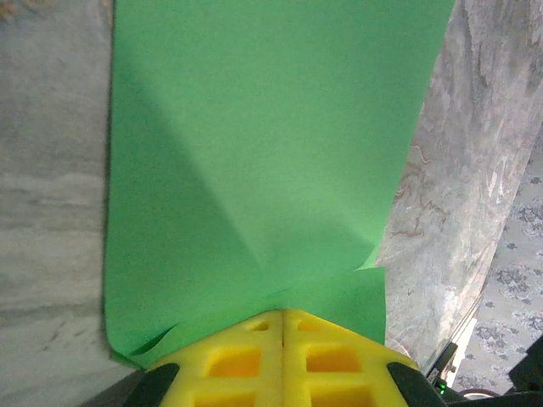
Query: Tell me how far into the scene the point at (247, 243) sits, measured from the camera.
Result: 7.4 cm
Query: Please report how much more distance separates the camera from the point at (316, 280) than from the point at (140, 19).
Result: 6.0 cm
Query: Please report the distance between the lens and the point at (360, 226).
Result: 11.6 cm
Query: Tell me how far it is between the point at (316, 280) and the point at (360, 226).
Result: 2.6 cm
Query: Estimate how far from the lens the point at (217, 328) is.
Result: 7.6 cm
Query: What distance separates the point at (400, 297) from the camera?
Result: 18.3 cm
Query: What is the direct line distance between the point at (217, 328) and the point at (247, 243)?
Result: 2.1 cm
